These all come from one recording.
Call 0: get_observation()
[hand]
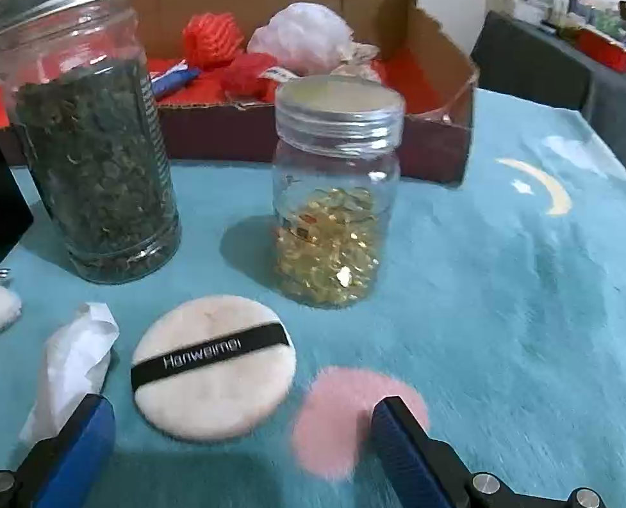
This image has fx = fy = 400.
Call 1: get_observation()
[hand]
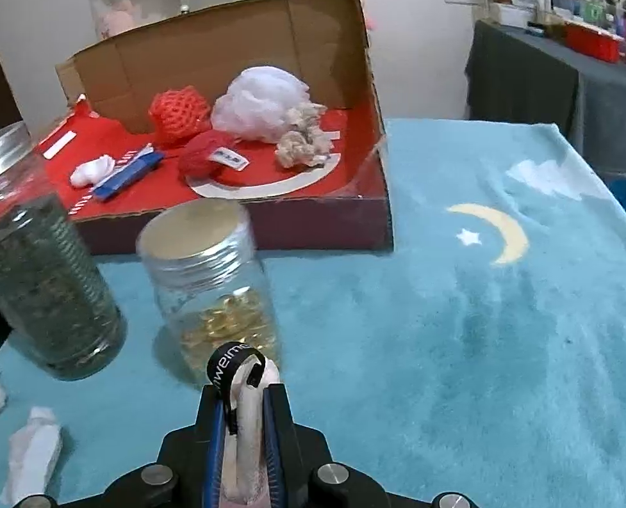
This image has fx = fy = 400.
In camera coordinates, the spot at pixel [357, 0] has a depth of 33.0 centimetres.
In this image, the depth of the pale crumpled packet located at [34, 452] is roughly 11.0 centimetres.
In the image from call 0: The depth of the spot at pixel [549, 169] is 26.1 centimetres.
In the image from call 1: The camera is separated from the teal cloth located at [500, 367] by 16.0 centimetres.
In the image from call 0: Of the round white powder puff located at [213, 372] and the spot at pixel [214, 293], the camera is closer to the round white powder puff located at [213, 372].
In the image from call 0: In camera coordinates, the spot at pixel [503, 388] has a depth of 12.8 centimetres.
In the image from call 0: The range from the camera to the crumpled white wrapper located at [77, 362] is 9.8 centimetres.
